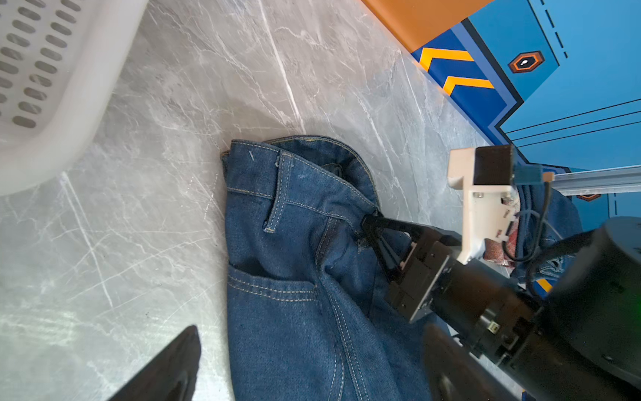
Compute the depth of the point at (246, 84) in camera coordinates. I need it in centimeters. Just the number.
25.1
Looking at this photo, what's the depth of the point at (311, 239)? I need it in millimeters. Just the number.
246
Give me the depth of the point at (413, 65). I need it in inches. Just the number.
16.8
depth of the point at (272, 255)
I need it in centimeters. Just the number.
22.0
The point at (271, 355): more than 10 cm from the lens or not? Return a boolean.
True
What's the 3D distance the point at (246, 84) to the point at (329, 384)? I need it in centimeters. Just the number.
27.4
